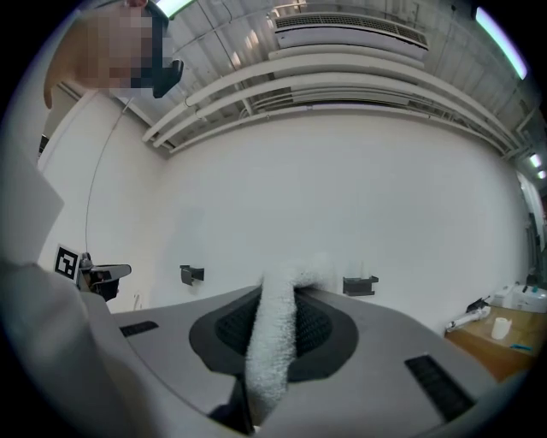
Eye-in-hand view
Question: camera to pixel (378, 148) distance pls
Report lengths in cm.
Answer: Looks like 84.1 cm.

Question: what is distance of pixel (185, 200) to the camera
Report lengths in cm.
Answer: I'd say 126.8 cm.

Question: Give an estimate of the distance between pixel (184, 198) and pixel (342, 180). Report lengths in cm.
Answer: Somewhere around 158.7 cm.

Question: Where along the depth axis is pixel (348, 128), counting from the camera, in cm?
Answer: Estimated at 96.8 cm.

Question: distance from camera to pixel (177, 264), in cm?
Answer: 107.5 cm or so.

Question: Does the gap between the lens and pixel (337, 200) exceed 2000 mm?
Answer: no

